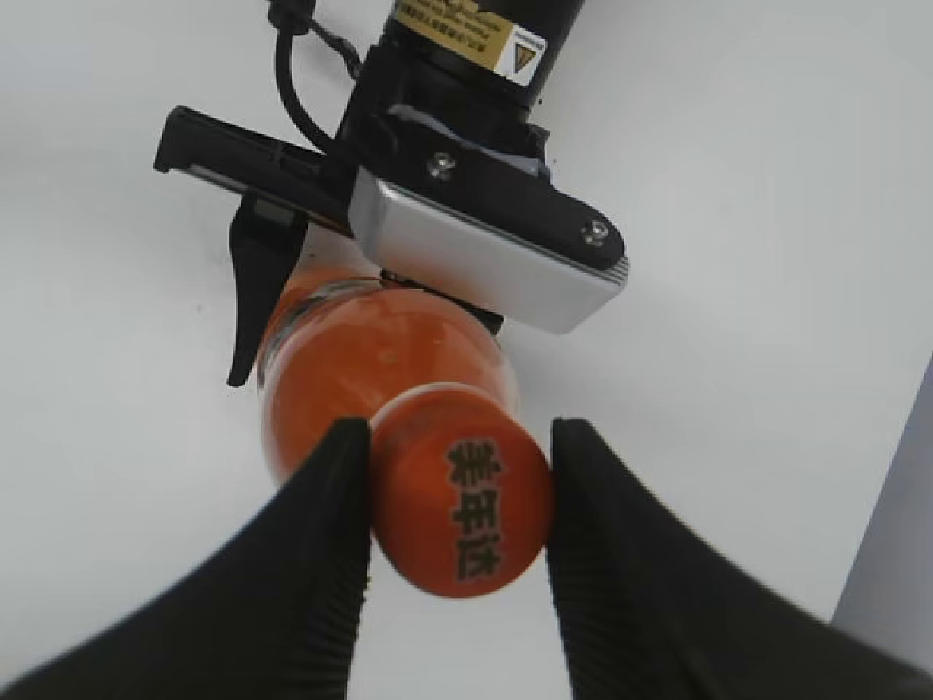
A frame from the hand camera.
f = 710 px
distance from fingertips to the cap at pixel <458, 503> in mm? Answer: 18
